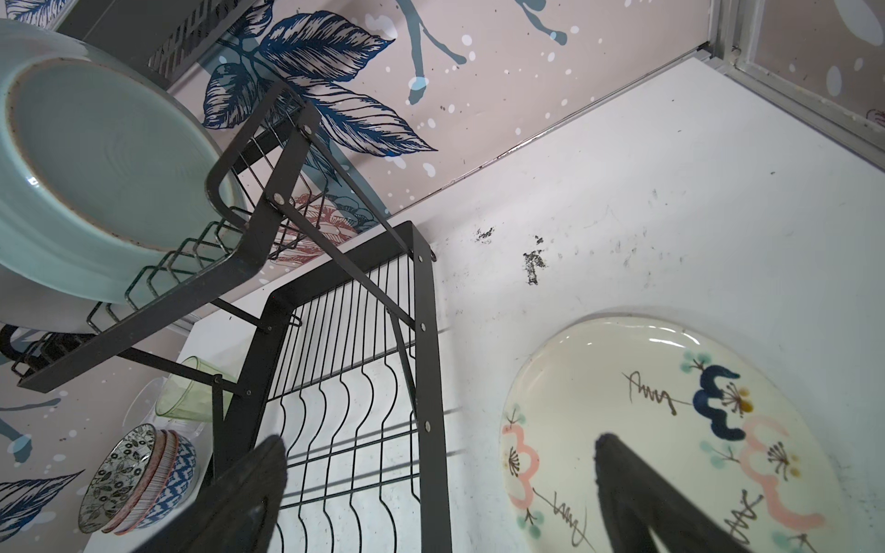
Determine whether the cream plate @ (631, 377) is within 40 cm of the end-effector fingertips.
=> Yes.
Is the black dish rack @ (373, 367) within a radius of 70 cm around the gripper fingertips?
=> Yes.
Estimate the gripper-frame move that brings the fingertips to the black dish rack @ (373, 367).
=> 8.1 cm left, 18.9 cm down, 23.8 cm forward.
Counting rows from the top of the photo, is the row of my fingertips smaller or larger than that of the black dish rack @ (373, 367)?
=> Larger.
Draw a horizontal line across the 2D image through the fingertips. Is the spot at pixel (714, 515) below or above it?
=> Below.
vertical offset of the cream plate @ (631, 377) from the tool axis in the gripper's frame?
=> 9.9 cm down.
